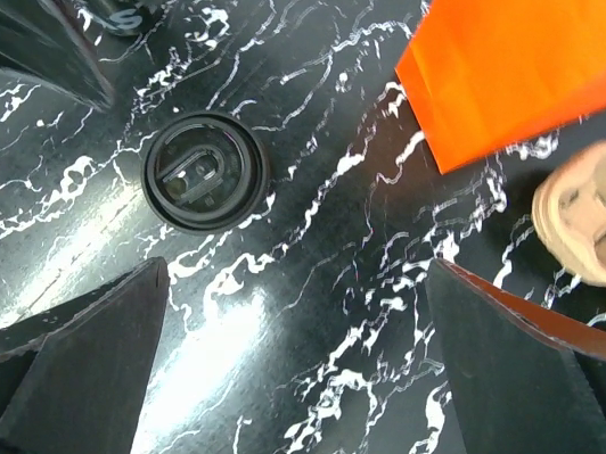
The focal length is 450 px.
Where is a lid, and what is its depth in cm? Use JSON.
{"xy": [207, 167], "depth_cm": 30.4}
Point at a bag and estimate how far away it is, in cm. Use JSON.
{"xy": [539, 33], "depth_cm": 23.8}
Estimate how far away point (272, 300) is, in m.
0.404
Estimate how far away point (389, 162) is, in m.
0.424
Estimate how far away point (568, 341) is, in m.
0.078
